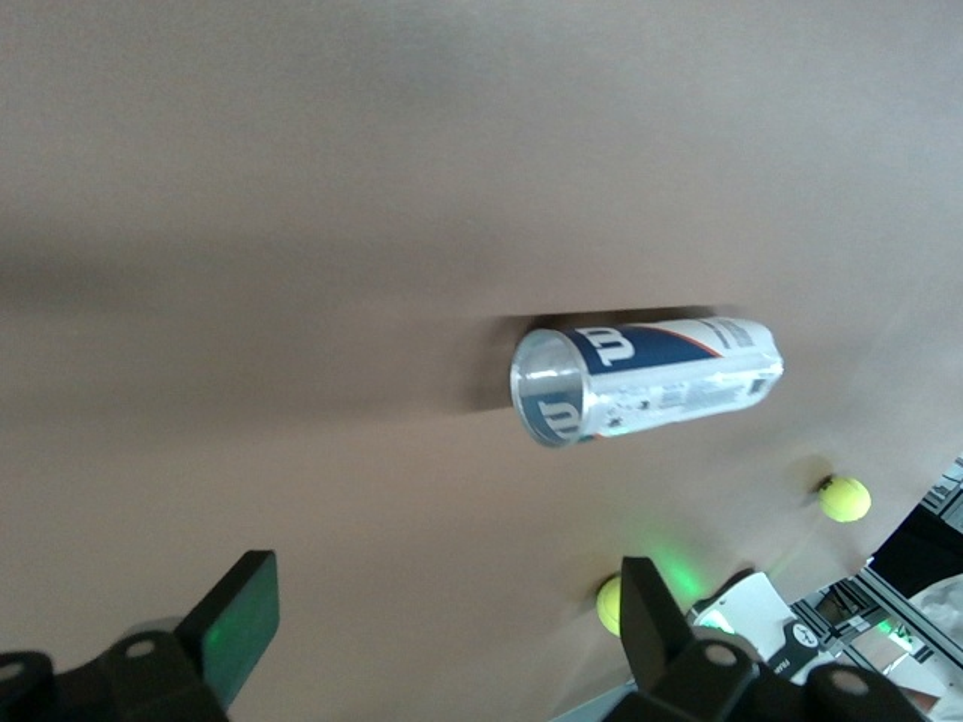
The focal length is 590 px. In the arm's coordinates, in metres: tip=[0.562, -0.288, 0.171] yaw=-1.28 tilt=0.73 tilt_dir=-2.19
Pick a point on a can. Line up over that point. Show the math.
Can: pixel (647, 379)
Spot straight below the gripper: (290, 304)
Offset right in the image: about 0.191 m
Offset up in the image: about -0.079 m
Image right, in the arm's axes = (cos(yaw), sin(yaw)) = (cos(-1.28), sin(-1.28)) = (0.287, -0.958)
Image up, in the arm's axes = (-sin(yaw), cos(yaw)) = (0.958, 0.287)
Move = offset right * image right + offset up * image up = 0.191 * (0.287, -0.958) + (-0.079) * (0.958, 0.287) = (-0.021, -0.206) m
New position = tip + move = (0.562, -0.288) + (-0.021, -0.206) = (0.541, -0.494) m
Length of the move = sqrt((-0.021)^2 + (-0.206)^2) = 0.207 m
Lined up to begin with (within 0.02 m)? 0.207 >= 0.02, so no
